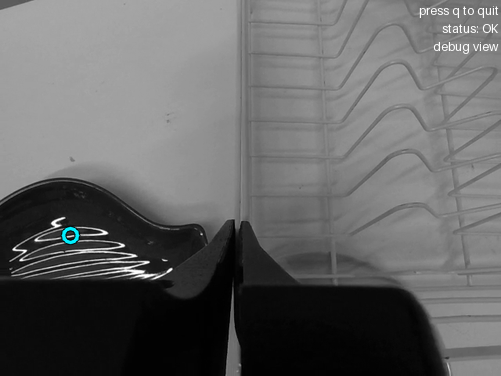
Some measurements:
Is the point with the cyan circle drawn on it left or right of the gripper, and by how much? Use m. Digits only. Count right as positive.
-0.119
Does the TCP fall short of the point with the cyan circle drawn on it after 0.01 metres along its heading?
yes
